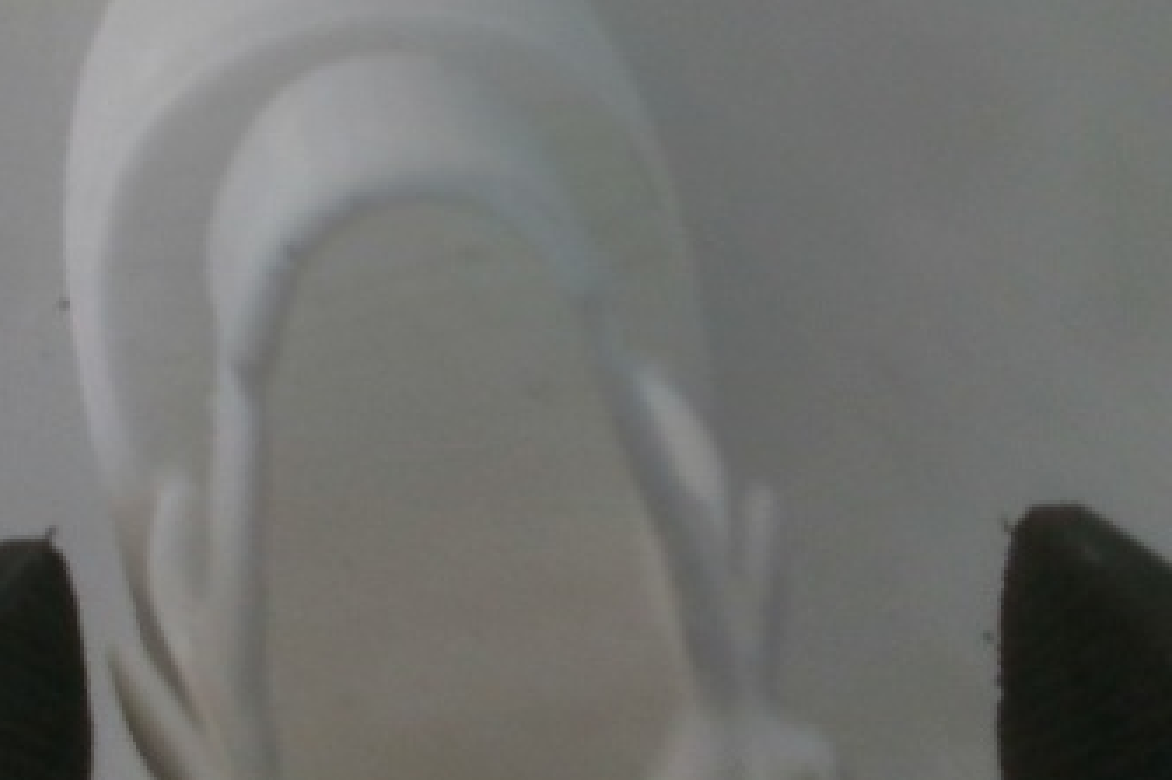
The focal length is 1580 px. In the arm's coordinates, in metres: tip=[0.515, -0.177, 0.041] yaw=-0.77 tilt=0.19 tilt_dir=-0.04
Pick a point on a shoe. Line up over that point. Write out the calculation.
Shoe: at (400, 306)
Where the gripper would land: (544, 558)
Error right in the picture ≈ -0.010 m
Error up in the picture ≈ 0.021 m
Picture right, in the arm's axes = (cos(yaw), sin(yaw)) = (cos(-0.77), sin(-0.77)) = (0.718, -0.696)
Picture up, in the arm's axes = (-sin(yaw), cos(yaw)) = (0.696, 0.718)
Move = error right × picture right + error up × picture up = -0.010 × (0.718, -0.696) + 0.021 × (0.696, 0.718) = (0.007, 0.022) m
Goal = tip + move = (0.515, -0.177) + (0.007, 0.022) = (0.522, -0.155) m
Length of the move = √(0.007² + 0.022²) = 0.023 m
Already lined up (within 0.02 m)? 0.023 ≥ 0.02, so no
